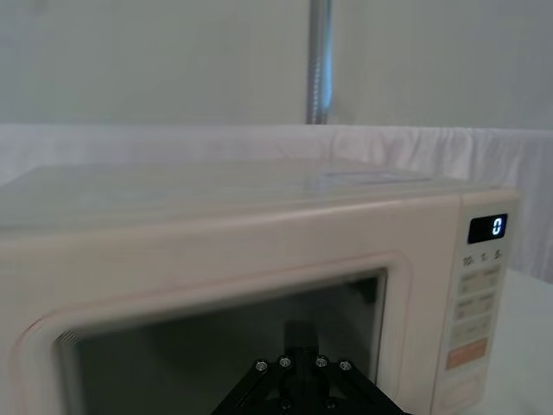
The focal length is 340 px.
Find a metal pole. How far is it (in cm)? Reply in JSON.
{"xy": [320, 60], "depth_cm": 83.1}
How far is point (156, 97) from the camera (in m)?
0.71
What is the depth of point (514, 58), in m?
1.04
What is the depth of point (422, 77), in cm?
95.0
